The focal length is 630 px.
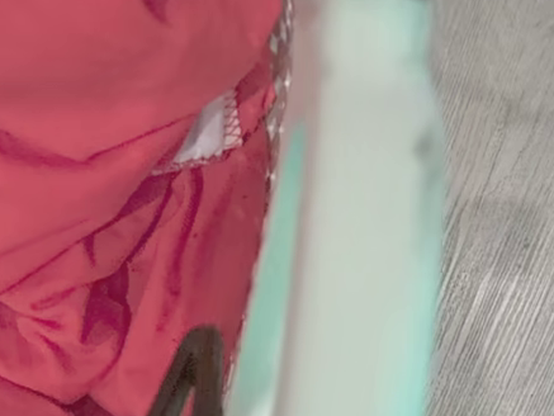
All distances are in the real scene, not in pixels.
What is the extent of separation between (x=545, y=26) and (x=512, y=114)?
0.056 m

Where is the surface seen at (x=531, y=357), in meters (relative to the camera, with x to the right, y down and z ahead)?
(0.166, 0.098, 0.415)

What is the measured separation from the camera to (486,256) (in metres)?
0.406

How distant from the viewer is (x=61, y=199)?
16.0 centimetres

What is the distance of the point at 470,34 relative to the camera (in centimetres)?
39.6

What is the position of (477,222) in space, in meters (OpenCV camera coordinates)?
(0.125, 0.010, 0.404)

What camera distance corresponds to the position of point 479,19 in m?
0.395

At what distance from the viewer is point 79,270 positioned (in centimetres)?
18.5

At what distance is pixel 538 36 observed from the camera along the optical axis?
0.396 meters

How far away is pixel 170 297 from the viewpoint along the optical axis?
19.1cm

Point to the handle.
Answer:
(354, 268)

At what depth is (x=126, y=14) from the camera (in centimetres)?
13.3

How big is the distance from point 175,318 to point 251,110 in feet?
0.223
